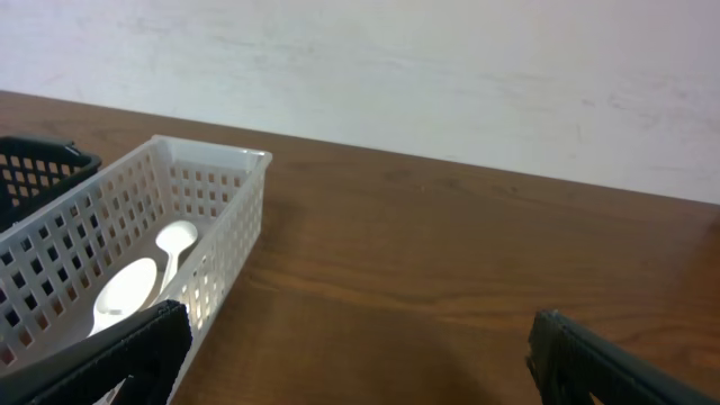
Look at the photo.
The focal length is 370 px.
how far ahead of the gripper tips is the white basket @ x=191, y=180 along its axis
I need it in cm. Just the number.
27.3
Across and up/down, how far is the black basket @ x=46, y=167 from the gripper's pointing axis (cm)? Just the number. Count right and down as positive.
(-28.1, 3.6)
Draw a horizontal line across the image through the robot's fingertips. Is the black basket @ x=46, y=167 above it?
yes
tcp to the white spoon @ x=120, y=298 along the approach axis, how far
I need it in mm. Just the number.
152
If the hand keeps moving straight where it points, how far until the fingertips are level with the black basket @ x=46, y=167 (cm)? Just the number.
23.5
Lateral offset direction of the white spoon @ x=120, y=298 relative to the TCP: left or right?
left
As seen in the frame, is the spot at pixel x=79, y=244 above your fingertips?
yes
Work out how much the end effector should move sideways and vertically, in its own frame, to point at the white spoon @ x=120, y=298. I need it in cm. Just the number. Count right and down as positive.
(-18.5, 11.5)
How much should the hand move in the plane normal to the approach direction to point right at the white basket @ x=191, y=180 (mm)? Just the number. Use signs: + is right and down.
(-170, 64)
